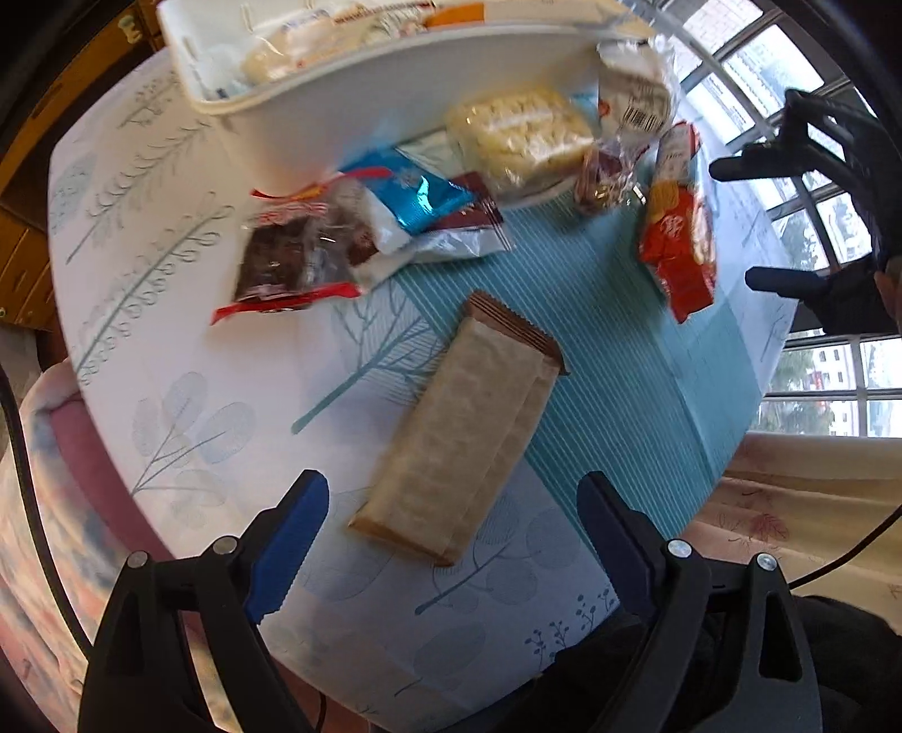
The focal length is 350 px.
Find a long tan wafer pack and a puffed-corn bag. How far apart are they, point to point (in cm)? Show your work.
Long tan wafer pack: at (463, 429), depth ≈ 15.8 cm
Puffed-corn bag: at (519, 136), depth ≈ 15.4 cm
Gap across the image ≈ 16.0 cm
Depth gap = 15.8 - 15.4 = 0.4 cm
Straight-line distance = sqrt(gap across the image^2 + depth gap^2) = sqrt(16.0^2 + 0.4^2) = 16.0 cm
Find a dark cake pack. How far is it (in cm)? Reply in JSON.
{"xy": [293, 254], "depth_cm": 13.2}
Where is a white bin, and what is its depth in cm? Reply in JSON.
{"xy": [339, 102], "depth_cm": 10.2}
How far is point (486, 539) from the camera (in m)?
0.17
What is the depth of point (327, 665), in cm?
15.1
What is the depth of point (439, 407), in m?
0.16
